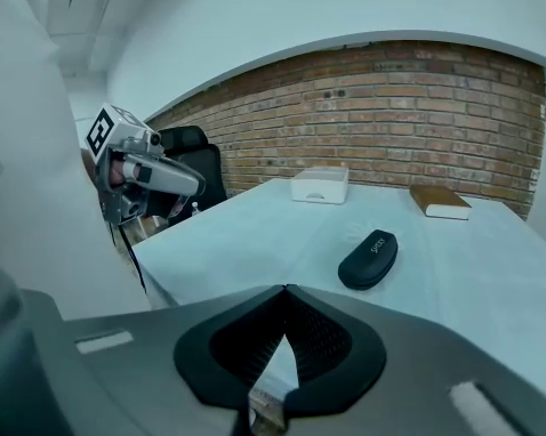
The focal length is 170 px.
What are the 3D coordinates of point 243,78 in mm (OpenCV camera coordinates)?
(-205, -888, 905)

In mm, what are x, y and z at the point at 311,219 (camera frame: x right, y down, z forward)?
(115, 6, 510)

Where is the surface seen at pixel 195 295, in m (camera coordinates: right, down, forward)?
(-0.144, 0.144, 0.300)

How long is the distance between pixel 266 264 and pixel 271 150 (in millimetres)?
841

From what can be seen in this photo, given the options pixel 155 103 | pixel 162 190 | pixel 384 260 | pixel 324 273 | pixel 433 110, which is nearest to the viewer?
pixel 162 190

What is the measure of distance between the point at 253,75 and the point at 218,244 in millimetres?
1031

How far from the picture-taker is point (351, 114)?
68.7 cm

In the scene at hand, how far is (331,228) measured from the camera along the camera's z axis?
0.451m

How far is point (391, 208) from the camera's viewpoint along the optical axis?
1.661ft

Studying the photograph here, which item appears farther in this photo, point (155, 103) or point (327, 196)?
point (155, 103)

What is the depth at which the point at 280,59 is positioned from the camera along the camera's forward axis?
2.314 feet

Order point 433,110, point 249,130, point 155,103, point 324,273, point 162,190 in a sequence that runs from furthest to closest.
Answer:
point 155,103, point 249,130, point 433,110, point 324,273, point 162,190

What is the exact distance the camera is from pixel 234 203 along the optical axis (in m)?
0.703

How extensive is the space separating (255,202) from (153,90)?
5.791 feet

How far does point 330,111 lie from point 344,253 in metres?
0.728

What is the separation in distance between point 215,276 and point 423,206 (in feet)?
2.058

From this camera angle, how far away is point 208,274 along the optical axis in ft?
1.142

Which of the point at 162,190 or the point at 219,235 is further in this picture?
the point at 219,235

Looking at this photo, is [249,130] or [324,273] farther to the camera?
[249,130]

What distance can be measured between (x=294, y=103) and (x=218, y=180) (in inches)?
29.55

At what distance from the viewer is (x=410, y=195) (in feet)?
1.896

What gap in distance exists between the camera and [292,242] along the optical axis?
1.370 feet

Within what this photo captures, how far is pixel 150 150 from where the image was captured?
0.709 ft
